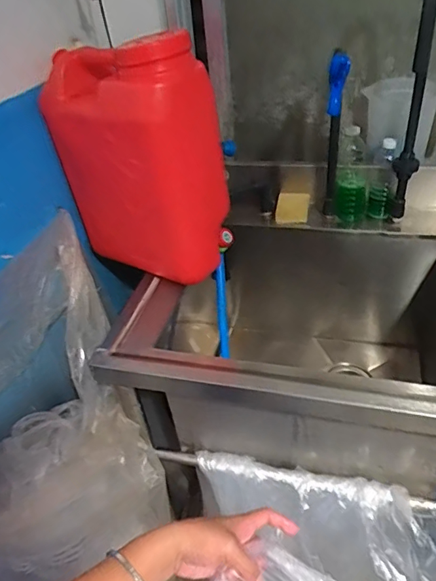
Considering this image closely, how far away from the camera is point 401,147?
100.4 cm

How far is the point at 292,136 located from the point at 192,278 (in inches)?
21.42

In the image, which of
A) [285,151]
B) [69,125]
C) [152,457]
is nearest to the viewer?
[69,125]

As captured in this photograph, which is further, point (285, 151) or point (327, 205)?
point (285, 151)

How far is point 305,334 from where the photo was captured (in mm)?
1383

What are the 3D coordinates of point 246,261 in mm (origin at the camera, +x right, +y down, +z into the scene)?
(79, -81, 1300)

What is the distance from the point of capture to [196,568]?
0.481m

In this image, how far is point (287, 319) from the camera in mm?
1378

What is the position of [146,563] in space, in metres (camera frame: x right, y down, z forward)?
(-0.070, 0.264, 0.453)

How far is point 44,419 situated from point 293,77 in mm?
989

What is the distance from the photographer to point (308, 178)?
1154 millimetres

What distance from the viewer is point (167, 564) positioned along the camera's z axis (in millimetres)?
457

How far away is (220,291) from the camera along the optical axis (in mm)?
1074

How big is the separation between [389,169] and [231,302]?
56.7 cm

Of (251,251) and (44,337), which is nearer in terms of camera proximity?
(44,337)

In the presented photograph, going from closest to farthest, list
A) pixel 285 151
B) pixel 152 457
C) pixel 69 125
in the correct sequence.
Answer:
1. pixel 69 125
2. pixel 152 457
3. pixel 285 151

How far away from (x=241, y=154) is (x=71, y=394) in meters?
0.762

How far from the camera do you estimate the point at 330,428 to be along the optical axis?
929 millimetres

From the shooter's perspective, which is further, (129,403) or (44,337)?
(44,337)

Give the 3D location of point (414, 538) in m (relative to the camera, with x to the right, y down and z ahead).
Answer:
(0.343, 0.432, 0.815)

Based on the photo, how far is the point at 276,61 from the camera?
1150mm

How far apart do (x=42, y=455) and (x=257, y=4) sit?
1100mm

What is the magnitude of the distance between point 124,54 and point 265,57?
1.796 ft
